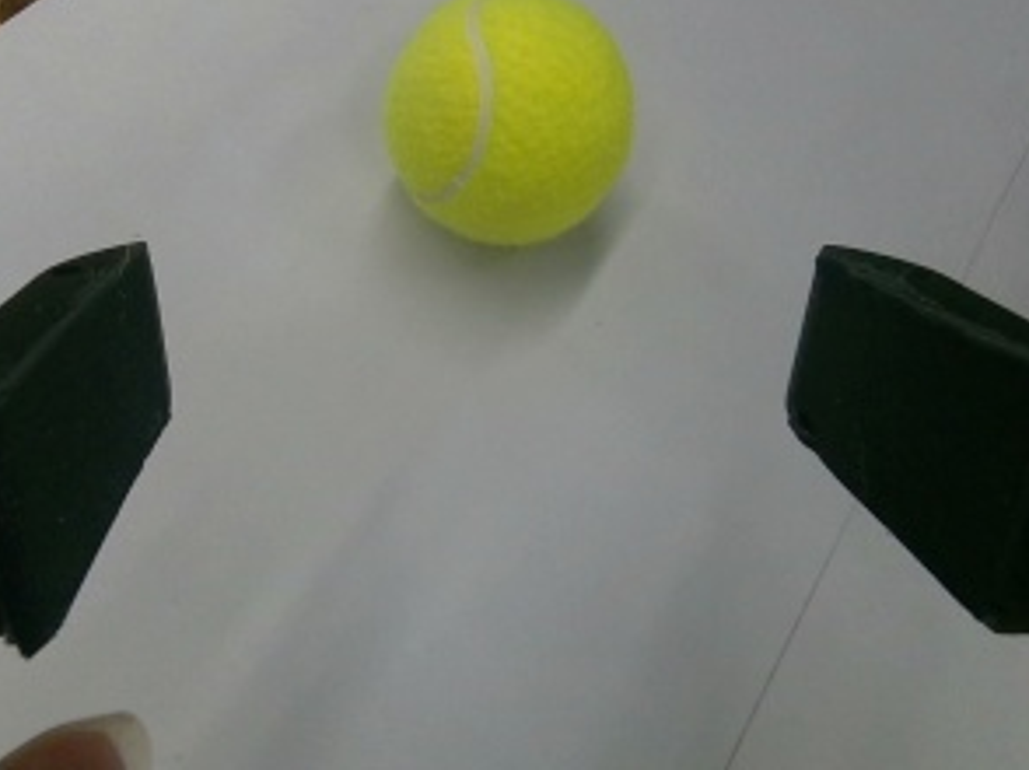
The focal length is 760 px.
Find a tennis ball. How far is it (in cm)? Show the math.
Position in the image: (509, 82)
Edge pixels: (386, 115), (631, 115)
Apparent size = 631 - 386 = 245 px
Actual size ≈ 6.1 cm
Depth = focal length × actual size / apparent size = 760 × 6.1 / 245 = 18.9 cm
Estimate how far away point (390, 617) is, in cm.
18.1
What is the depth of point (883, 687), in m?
0.182
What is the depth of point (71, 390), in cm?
7.7
